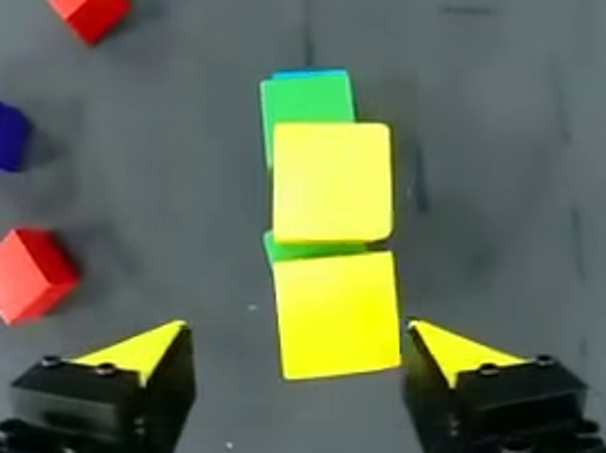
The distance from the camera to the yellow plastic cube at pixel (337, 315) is 11.4 cm.
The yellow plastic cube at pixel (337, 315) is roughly 2.9 cm across.
